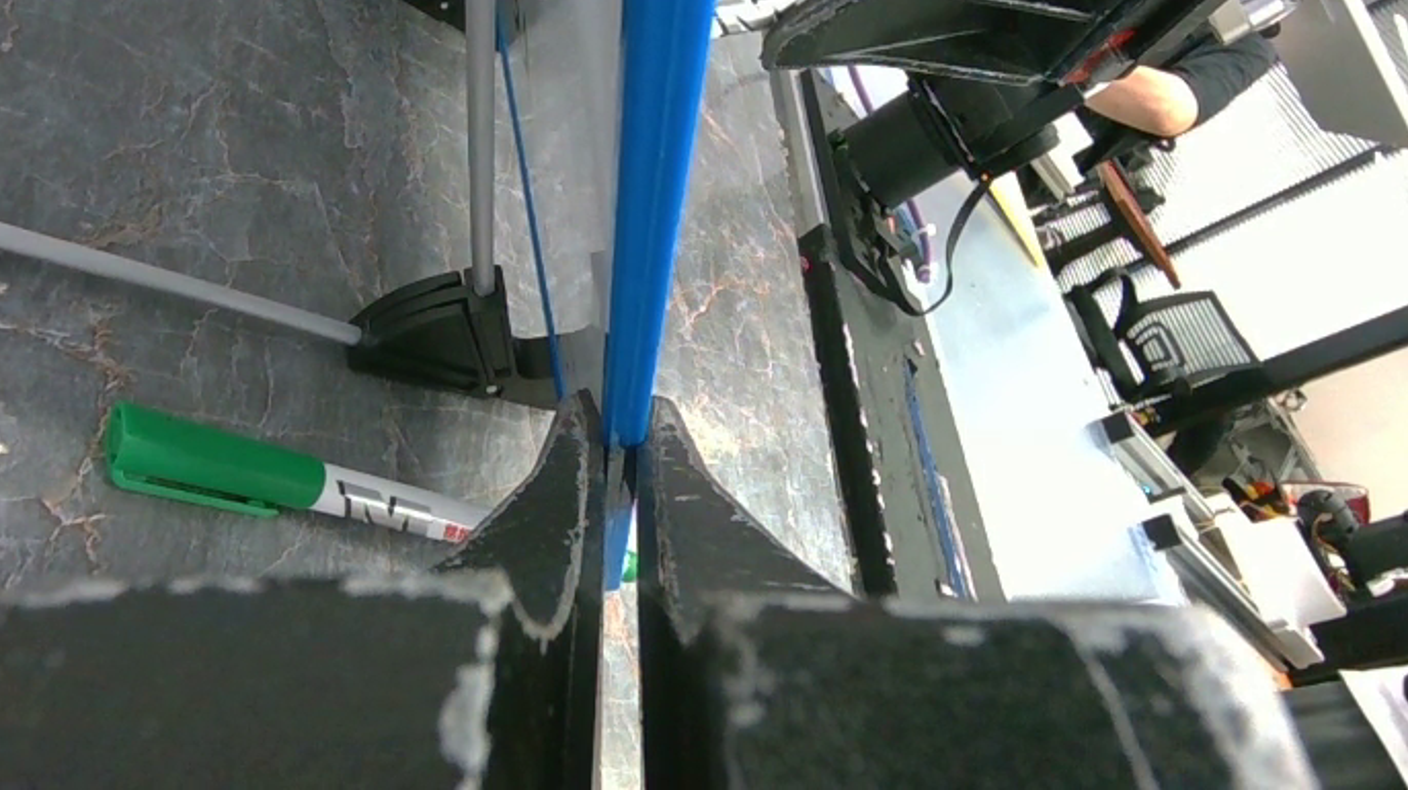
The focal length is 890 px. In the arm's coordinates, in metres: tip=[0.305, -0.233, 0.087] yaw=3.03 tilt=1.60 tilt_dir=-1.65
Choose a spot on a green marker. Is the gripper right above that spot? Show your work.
Green marker: pixel (191, 462)
Spot straight below the gripper: (365, 568)
Gap right in the picture ≈ -0.045 m
Gap up in the picture ≈ 0.003 m
Picture right, in the arm's axes = (cos(yaw), sin(yaw)) = (cos(3.03), sin(3.03)) = (-0.994, 0.111)
Picture up, in the arm's axes = (-sin(yaw), cos(yaw)) = (-0.111, -0.994)
Move = gap right · picture right + gap up · picture up = -0.045 · (-0.994, 0.111) + 0.003 · (-0.111, -0.994) = (0.044, -0.008) m
Target = tip + move = (0.305, -0.233) + (0.044, -0.008) = (0.349, -0.241) m
Length of the move = √(0.044² + (-0.008)²) = 0.045 m
Lined up (within 0.02 m)? 0.045 ≥ 0.02, so no
